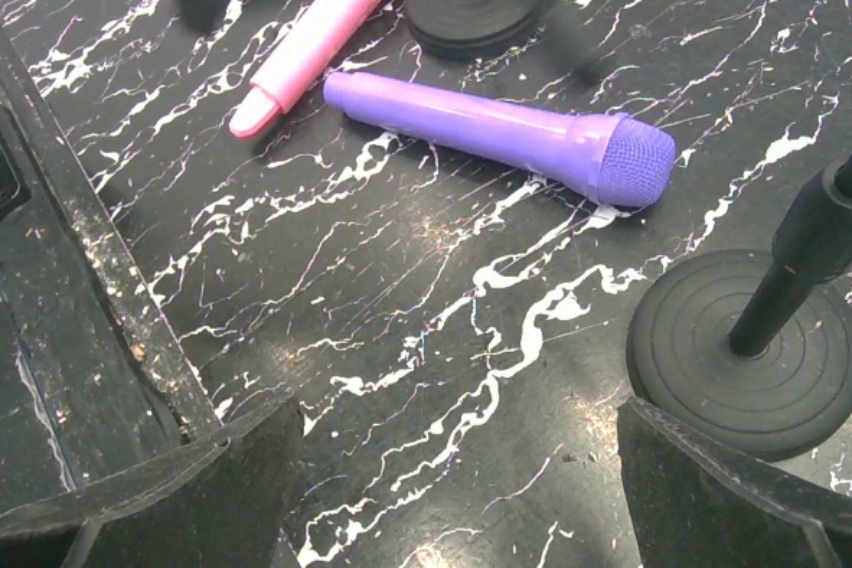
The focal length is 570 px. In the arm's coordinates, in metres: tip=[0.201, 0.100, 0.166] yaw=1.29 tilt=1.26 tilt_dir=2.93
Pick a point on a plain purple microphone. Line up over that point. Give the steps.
Plain purple microphone: pixel (616, 159)
Where the gripper would land: (521, 486)
Offset right in the picture: about 0.060 m
Offset up in the picture: about 0.156 m
Picture right, in the arm's axes = (cos(yaw), sin(yaw)) = (cos(1.29), sin(1.29)) = (0.277, 0.961)
Picture up, in the arm's axes = (-sin(yaw), cos(yaw)) = (-0.961, 0.277)
Move = offset right * picture right + offset up * picture up = 0.060 * (0.277, 0.961) + 0.156 * (-0.961, 0.277) = (-0.133, 0.101) m
Target = tip + move = (0.201, 0.100) + (-0.133, 0.101) = (0.068, 0.201) m
Distance to move = sqrt((-0.133)^2 + 0.101^2) = 0.167 m
Lined up before moving (within 0.02 m)? 0.167 >= 0.02, so no
